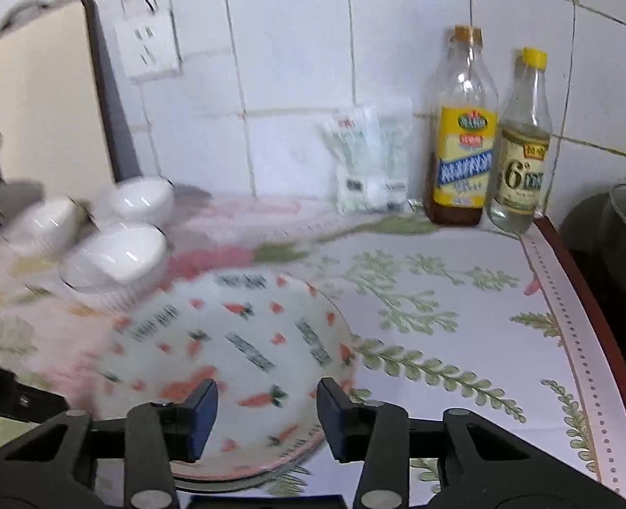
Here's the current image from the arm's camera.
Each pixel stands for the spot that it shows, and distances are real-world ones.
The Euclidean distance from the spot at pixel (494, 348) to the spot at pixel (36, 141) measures 69.5 cm.
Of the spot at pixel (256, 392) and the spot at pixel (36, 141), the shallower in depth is the spot at pixel (256, 392).
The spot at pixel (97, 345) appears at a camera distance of 34.2 cm.
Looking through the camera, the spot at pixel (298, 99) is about 49.2 cm away.
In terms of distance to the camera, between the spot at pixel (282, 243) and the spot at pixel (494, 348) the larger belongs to the spot at pixel (282, 243).
